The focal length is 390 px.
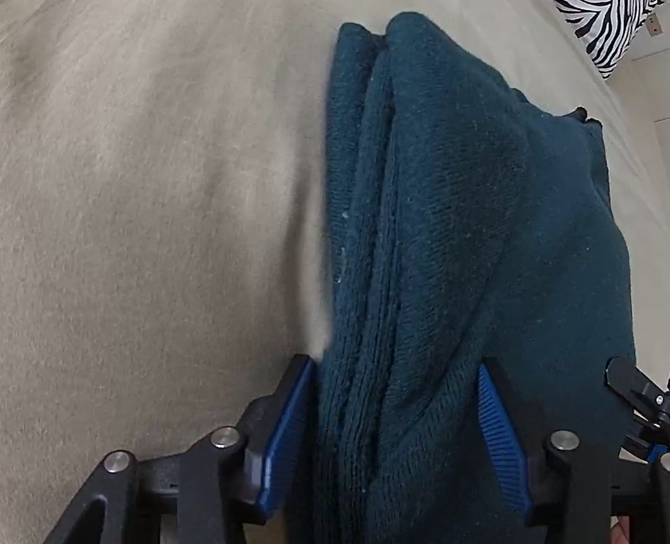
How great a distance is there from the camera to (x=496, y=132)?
0.384 feet

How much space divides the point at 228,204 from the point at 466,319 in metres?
0.076

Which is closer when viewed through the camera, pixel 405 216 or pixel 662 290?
pixel 405 216

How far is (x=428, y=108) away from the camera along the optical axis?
110mm

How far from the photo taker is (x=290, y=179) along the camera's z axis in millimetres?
114

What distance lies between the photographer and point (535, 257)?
0.134 m

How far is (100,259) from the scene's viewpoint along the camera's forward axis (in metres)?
0.079

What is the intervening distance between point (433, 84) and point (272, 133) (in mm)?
54

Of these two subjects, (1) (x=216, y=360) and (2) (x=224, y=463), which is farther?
(1) (x=216, y=360)

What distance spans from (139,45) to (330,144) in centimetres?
7.0

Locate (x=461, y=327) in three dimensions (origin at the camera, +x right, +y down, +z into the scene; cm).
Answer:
(3.7, 1.6, 10.9)

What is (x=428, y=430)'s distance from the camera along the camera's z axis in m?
0.099

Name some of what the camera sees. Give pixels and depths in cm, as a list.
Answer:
- beige bed (110,142): 8.2 cm
- dark teal knit garment (489,218): 11.5 cm

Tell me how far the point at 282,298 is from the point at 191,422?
0.042 meters

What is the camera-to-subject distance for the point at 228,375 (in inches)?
3.74

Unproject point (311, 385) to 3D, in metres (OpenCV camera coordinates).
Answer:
(-0.007, 0.031, 0.103)

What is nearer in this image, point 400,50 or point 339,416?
point 339,416

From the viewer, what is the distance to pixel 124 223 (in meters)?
0.084
